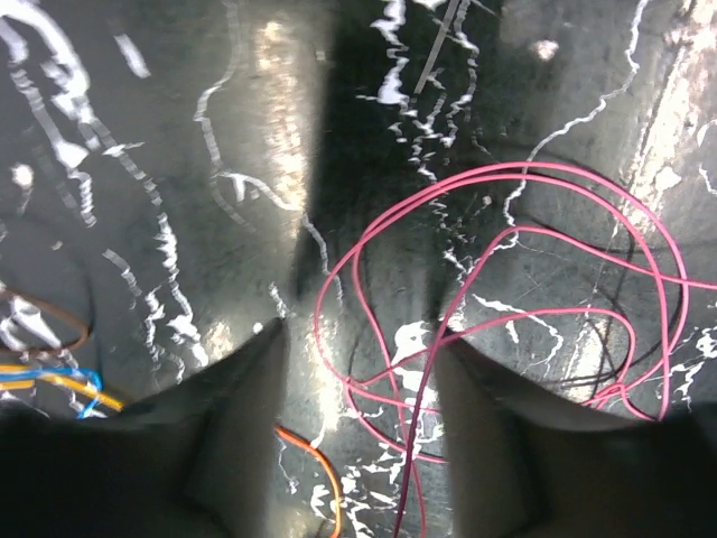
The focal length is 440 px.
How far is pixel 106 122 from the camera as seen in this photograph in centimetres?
12.3

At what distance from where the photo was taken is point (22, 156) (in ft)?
0.436

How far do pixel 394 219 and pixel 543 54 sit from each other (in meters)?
0.056

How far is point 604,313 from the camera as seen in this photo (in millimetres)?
143

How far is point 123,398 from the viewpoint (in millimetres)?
201

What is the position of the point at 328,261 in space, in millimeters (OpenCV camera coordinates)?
(-11, -4, 143)

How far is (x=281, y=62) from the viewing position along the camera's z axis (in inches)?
4.29

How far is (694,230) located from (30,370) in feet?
0.852

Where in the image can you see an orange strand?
(319,454)

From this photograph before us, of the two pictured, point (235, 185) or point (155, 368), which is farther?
point (155, 368)

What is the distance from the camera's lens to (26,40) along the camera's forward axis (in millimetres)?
113

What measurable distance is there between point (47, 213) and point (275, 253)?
0.254 feet

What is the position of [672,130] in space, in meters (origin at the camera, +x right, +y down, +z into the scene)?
(0.077, -0.036, 0.108)

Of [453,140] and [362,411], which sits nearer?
[453,140]

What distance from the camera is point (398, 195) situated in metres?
0.127

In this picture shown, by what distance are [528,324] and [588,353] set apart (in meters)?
0.026

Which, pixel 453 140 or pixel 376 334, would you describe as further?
pixel 376 334

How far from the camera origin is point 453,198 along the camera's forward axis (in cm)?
12.5
